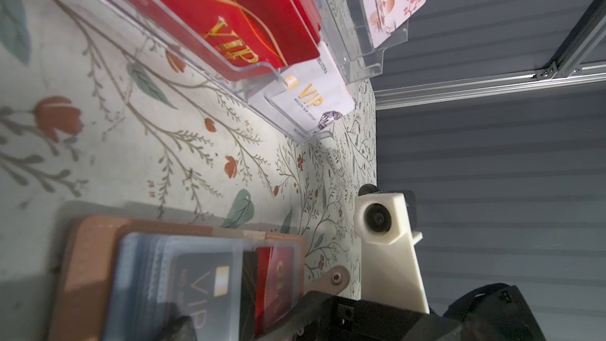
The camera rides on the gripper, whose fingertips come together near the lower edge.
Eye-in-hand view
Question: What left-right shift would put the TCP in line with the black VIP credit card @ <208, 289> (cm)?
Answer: 4.7 centimetres to the left

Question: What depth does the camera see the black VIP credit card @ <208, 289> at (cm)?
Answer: 11.0 centimetres

